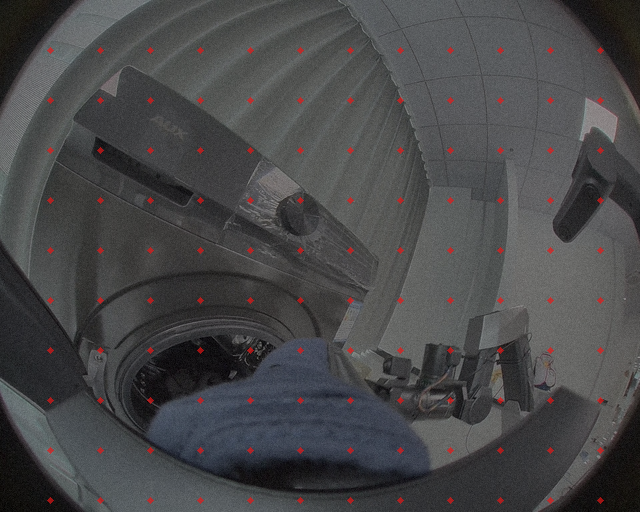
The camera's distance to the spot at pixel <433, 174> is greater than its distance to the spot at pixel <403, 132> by 0.85 m.
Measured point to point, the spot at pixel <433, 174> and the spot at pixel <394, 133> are 1.53 m apart.
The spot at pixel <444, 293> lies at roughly 2.10 m from the camera.
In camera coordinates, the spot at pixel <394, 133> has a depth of 1.42 m.
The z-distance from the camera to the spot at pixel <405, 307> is 2.31 m.
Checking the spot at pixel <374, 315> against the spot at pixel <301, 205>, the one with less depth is the spot at pixel <301, 205>.
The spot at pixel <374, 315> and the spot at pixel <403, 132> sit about 2.12 m from each other.
